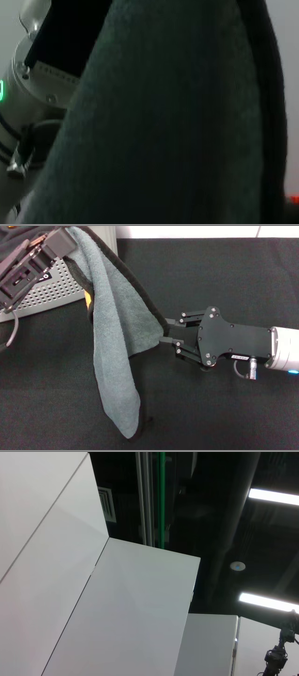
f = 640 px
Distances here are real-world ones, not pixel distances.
- distance between the point at (297, 17) and the point at (288, 23): 12 mm
- estimated depth of the point at (9, 51): 666 mm
- true distance the point at (9, 51) to the point at (298, 65): 318 mm
- viewer distance to the point at (296, 108): 733 mm
- the point at (288, 23) camera distance: 726 mm
- the point at (297, 17) distance to camera: 728 mm
- camera range to the point at (298, 65): 732 mm
